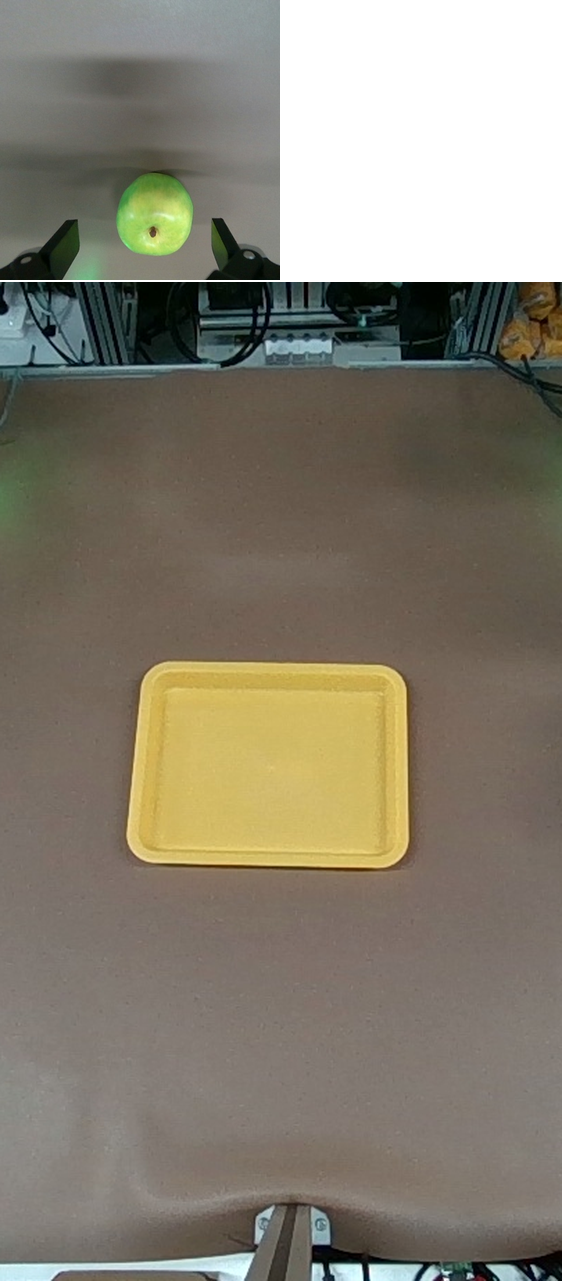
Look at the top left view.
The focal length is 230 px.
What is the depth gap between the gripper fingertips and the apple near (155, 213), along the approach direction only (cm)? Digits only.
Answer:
4.5
